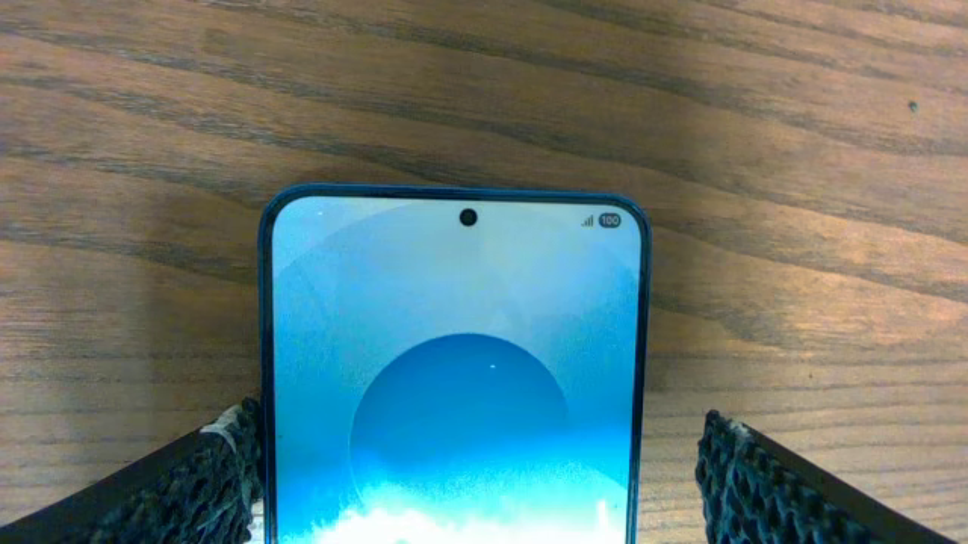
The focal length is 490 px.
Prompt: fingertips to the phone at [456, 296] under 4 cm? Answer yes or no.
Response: Yes

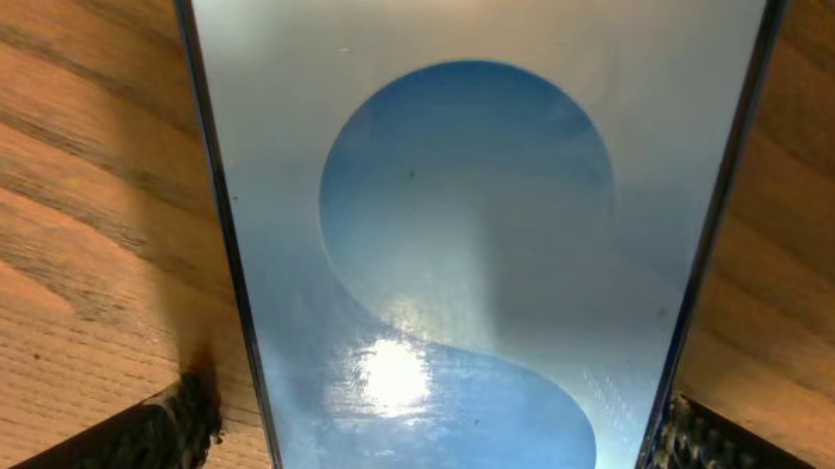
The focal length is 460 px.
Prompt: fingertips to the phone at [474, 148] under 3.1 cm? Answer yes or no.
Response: No

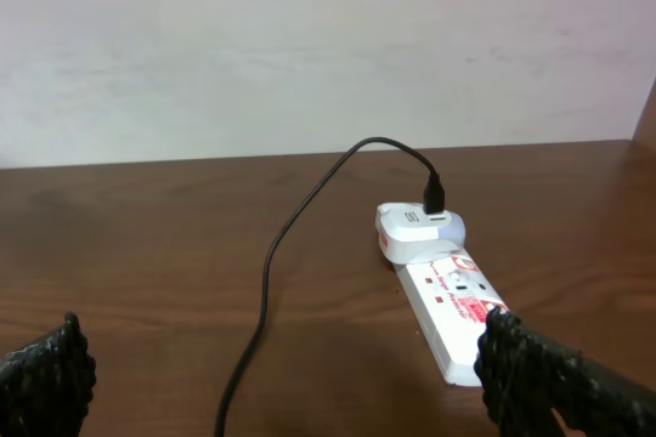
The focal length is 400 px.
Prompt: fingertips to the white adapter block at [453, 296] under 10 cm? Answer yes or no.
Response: No

